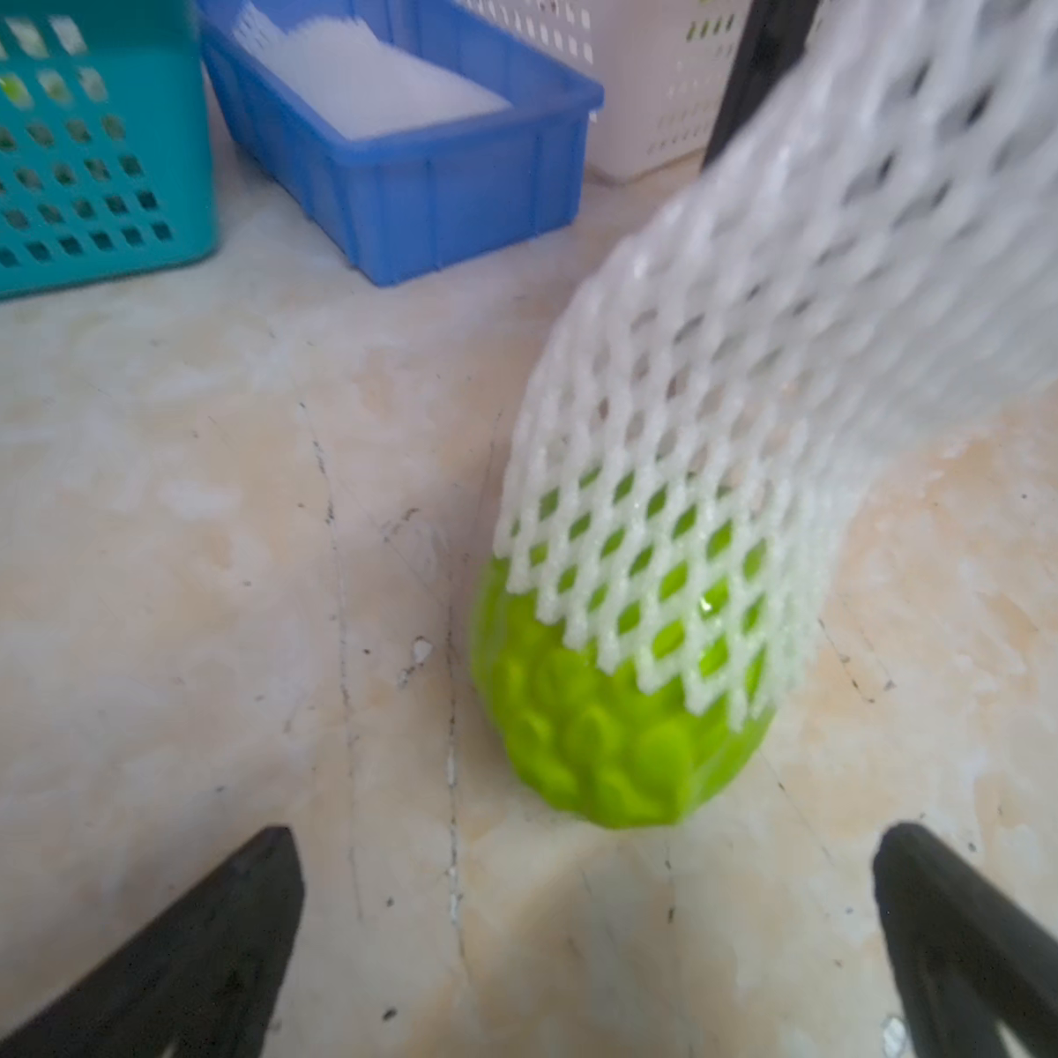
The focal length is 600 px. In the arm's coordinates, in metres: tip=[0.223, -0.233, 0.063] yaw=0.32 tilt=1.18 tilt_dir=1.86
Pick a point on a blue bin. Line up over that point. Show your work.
Blue bin: pixel (433, 196)
Spot straight below the gripper: (568, 921)
Offset right in the picture ≈ -0.064 m
Offset up in the picture ≈ 0.239 m
Picture right, in the arm's axes = (cos(yaw), sin(yaw)) = (cos(0.32), sin(0.32)) = (0.949, 0.315)
Picture up, in the arm's axes = (-sin(yaw), cos(yaw)) = (-0.315, 0.949)
Move = offset right × picture right + offset up × picture up = -0.064 × (0.949, 0.315) + 0.239 × (-0.315, 0.949) = (-0.136, 0.207) m
New position = tip + move = (0.223, -0.233) + (-0.136, 0.207) = (0.087, -0.026) m
Length of the move = √((-0.136)² + 0.207²) = 0.248 m
Lined up already (within 0.02 m)? 0.248 ≥ 0.02, so no
